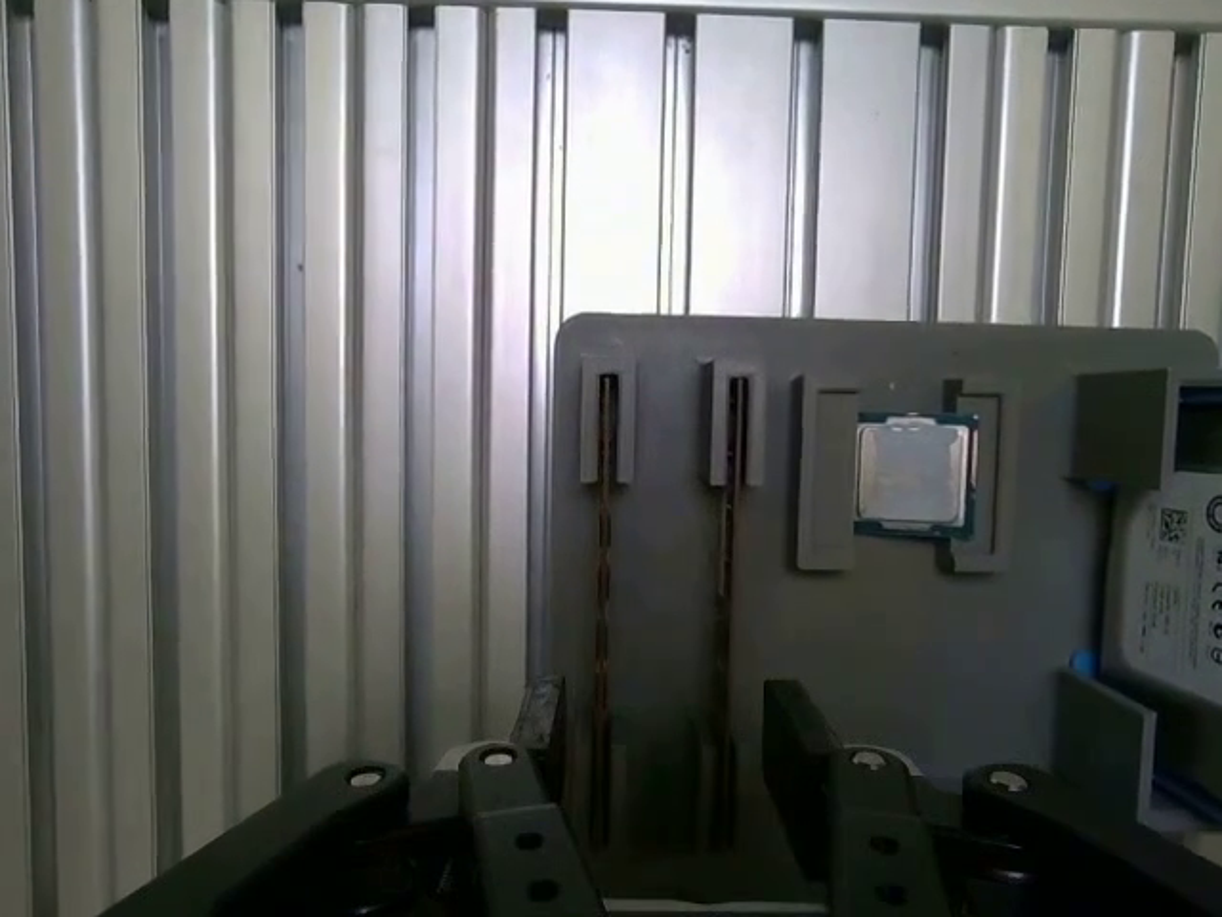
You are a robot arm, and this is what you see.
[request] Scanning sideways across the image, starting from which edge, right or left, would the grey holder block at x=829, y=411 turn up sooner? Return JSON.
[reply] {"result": "right"}
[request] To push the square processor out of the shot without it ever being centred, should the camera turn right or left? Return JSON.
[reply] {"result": "left"}
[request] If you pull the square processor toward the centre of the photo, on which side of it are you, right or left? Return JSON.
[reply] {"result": "left"}
